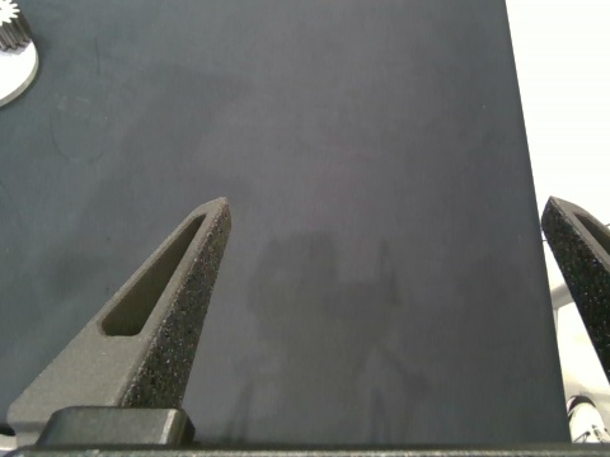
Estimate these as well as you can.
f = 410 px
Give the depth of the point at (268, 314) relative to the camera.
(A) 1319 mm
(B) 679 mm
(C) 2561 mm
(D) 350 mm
D
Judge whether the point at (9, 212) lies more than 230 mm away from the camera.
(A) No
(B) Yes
B
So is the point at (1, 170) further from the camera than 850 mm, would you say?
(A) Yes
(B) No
B
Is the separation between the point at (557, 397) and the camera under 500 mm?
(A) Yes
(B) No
A
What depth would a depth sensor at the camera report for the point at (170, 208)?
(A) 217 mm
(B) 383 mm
B
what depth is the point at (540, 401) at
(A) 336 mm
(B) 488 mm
A
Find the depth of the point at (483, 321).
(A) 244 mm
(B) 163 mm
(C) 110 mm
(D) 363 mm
D
